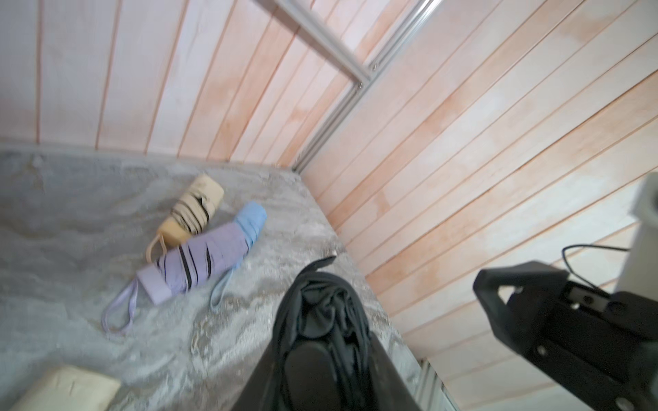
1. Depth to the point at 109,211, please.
35.8 centimetres
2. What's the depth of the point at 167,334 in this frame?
31.7 centimetres
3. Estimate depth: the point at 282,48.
48.1 centimetres
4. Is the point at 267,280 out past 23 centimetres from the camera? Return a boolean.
true
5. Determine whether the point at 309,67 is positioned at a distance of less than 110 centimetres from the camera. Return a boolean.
true
